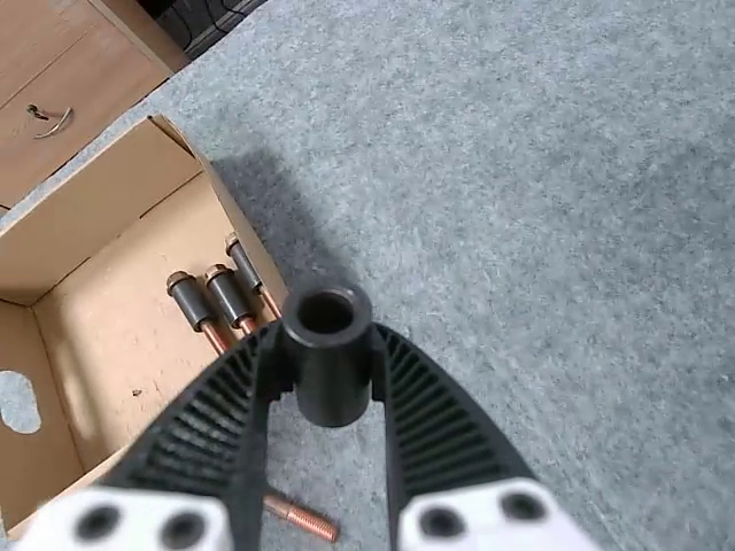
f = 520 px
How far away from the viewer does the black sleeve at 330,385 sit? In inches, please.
4.8 inches
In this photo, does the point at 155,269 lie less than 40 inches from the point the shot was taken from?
yes
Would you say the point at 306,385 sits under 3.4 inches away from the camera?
no
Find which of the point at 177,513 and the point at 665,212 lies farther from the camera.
the point at 665,212
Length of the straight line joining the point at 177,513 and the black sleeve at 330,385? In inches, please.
1.9 inches
